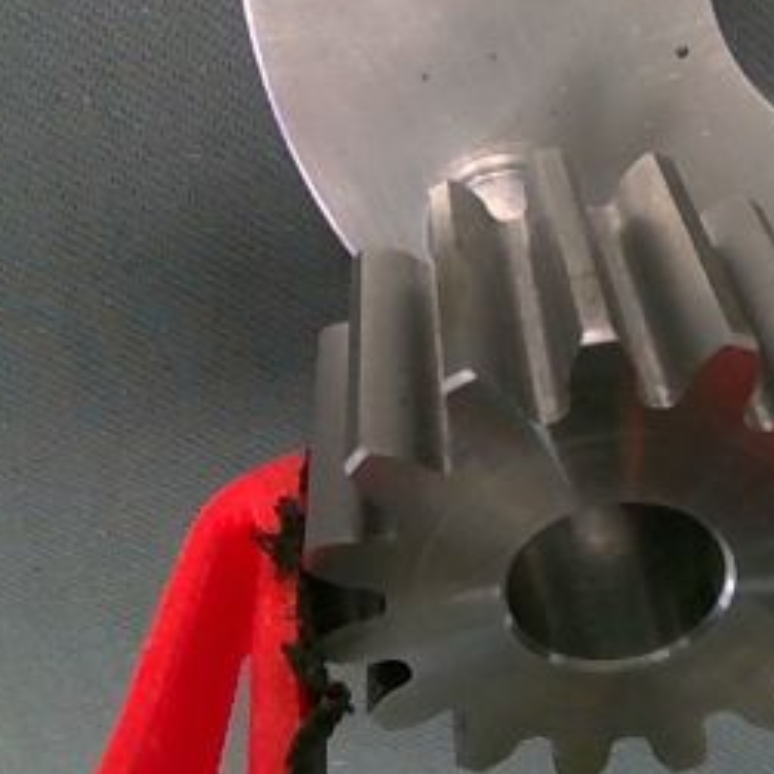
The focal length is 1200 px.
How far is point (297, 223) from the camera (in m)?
0.130
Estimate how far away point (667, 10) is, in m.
0.114
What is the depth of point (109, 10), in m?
0.117
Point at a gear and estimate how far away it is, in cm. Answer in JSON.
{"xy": [609, 473], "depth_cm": 7.6}
